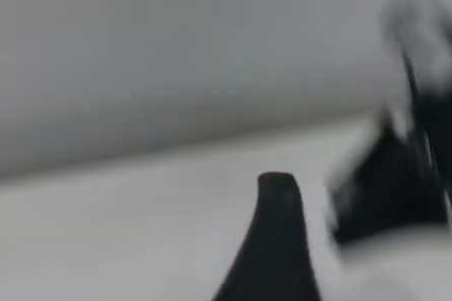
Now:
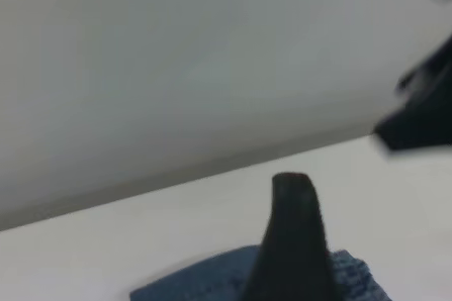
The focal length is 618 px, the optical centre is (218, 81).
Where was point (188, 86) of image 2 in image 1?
[222, 40]
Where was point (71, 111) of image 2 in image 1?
[101, 55]
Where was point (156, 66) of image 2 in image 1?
[192, 16]
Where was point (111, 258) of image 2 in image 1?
[132, 207]
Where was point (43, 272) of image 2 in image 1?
[63, 215]
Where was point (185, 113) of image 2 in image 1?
[215, 68]
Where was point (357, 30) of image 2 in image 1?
out of view
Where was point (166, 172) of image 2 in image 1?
[188, 126]
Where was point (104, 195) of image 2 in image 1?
[124, 143]
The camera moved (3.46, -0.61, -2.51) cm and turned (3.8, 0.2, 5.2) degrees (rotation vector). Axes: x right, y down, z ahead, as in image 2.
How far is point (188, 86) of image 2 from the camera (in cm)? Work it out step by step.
In image 1: (222, 40)
Lens distortion: small
Corrected for the turn = (222, 40) rotated by (-3.8, -0.2, -5.2) degrees = (218, 81)
Disparity in x = 218 - 188 = 30 px
Pixels from centre = 218 - 218 = 0 px
Depth = (focal length · move right - pixels from centre · move ahead) / disparity = (618 · 3.46 - 0 · (-2.51)) / 30 = (2138.28 - 0) / 30 = 2138.28 / 30 = 71.3 cm
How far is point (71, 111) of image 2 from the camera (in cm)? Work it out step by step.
In image 1: (101, 55)
Lens distortion: small
Corrected for the turn = (101, 55) rotated by (-3.8, -0.2, -5.2) degrees = (99, 107)
Disparity in x = 99 - 71 = 28 px
Pixels from centre = 99 - 218 = -119 px
Depth = (focal length · move right - pixels from centre · move ahead) / disparity = (618 · 3.46 - (-119) · (-2.51)) / 28 = (2138.28 - 298.69) / 28 = 1839.59 / 28 = 65.7 cm
